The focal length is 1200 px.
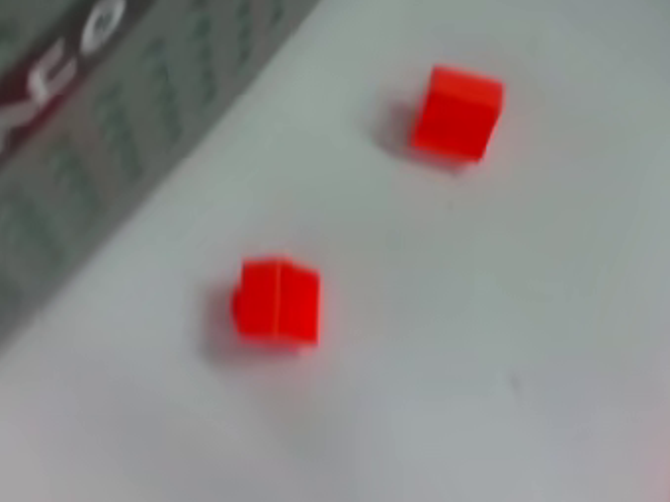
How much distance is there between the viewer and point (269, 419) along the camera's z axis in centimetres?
24.4

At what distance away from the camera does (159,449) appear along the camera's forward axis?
241mm

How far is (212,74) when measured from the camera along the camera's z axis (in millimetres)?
209

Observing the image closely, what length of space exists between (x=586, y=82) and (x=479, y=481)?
0.089 m

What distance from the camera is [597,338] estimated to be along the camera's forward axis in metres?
0.253

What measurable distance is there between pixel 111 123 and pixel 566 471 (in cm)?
12.1

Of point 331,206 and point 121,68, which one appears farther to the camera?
point 331,206

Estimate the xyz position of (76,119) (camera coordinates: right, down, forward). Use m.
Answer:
(-0.036, -0.018, 0.166)

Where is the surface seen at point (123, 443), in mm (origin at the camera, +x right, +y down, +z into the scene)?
(-42, 38, 240)

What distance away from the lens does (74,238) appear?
208 millimetres

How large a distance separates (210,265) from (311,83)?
0.046 meters

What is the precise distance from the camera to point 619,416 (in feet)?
0.821

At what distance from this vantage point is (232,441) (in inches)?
9.54

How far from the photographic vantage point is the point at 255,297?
23.4 cm

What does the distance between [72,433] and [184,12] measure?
102mm

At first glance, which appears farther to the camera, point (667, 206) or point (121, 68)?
point (667, 206)

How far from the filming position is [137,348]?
9.63 inches

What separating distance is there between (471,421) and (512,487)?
0.049 ft

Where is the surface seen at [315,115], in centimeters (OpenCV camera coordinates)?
(-0.4, -2.9, 25.8)

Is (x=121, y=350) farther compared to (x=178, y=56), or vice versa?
(x=121, y=350)

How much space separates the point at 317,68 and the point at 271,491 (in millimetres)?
90
